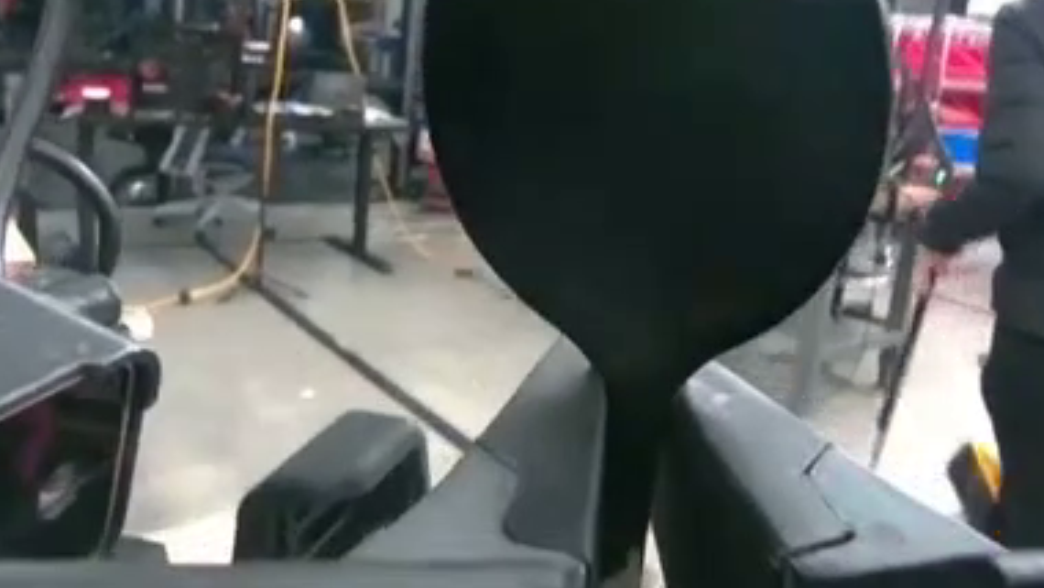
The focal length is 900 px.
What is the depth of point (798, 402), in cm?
341.5
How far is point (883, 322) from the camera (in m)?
3.831
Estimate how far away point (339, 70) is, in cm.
440.4
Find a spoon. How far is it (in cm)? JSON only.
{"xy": [655, 53], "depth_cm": 7.9}
